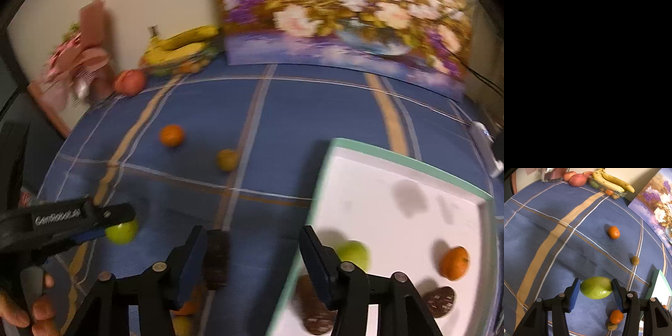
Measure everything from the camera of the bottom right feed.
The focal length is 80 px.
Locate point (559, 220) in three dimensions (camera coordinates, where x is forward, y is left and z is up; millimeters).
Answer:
(182, 74, 80)

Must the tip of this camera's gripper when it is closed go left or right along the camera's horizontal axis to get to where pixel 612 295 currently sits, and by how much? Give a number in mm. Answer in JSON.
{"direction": "right", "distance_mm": 46}

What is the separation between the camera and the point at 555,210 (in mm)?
192

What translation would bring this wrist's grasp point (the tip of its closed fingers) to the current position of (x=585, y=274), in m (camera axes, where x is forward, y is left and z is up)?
(0.031, 0.015, -0.001)

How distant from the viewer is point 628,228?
23.9 centimetres

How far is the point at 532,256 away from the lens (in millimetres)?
141

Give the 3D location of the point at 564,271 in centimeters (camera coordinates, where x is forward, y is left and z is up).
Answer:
(15.0, 4.7, -3.9)

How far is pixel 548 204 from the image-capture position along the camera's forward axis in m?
0.195

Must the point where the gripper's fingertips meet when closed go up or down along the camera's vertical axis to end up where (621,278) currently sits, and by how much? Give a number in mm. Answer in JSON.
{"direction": "down", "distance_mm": 20}

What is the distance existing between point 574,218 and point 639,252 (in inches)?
8.85

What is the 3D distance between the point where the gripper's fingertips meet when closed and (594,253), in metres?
0.067

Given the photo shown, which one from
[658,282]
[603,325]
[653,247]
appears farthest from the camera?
[653,247]

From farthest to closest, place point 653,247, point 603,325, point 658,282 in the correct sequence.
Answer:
point 653,247 > point 658,282 > point 603,325

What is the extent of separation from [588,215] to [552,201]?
13.7 centimetres

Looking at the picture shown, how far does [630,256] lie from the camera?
20.4 centimetres

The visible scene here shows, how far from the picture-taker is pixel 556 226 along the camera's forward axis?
0.575ft

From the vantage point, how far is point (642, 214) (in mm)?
285

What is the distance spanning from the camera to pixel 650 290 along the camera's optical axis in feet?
0.554

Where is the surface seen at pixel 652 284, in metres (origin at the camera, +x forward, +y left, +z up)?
(0.178, -0.210, -0.103)

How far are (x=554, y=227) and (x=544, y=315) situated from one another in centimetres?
17.7

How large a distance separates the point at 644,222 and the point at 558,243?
0.385 metres

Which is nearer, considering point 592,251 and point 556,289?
point 556,289

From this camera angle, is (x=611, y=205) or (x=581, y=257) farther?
(x=611, y=205)

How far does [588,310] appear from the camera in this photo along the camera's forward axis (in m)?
0.133

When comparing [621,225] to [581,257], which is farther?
[621,225]

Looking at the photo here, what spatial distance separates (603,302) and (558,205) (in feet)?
0.946

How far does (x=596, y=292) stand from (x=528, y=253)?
16.1 cm
